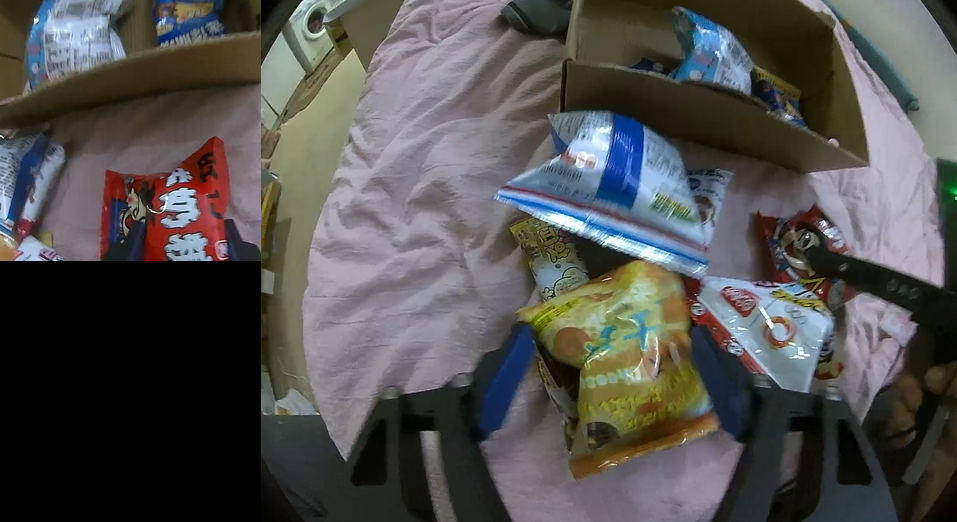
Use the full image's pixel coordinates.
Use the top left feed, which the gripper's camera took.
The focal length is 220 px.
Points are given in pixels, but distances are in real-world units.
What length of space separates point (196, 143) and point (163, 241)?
0.264 ft

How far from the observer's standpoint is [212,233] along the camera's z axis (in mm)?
83

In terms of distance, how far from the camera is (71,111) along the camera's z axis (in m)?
0.21

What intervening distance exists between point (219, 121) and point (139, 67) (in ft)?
0.25

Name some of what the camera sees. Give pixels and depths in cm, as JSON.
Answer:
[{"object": "red candy bag", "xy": [181, 228], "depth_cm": 9.1}, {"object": "light blue-and-white bag", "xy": [73, 35], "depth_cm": 17.4}, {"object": "cardboard box", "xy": [155, 74], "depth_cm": 12.4}]

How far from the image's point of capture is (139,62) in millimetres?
103

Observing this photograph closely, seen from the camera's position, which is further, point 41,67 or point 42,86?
point 41,67

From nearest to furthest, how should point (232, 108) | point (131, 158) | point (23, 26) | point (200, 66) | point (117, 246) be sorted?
point (117, 246), point (200, 66), point (232, 108), point (131, 158), point (23, 26)

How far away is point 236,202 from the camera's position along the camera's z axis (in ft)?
0.40

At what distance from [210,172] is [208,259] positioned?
41 mm

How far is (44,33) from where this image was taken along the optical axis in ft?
0.57

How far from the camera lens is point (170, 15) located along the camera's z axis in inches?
6.29

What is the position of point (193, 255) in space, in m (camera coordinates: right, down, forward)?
(0.026, 0.054, 0.082)

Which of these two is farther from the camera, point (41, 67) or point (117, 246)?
point (41, 67)

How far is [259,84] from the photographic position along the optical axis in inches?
5.81

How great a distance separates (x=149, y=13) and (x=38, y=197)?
0.20 m

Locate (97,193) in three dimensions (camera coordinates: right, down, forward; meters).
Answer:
(-0.027, 0.048, 0.172)

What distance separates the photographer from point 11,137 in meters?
0.25
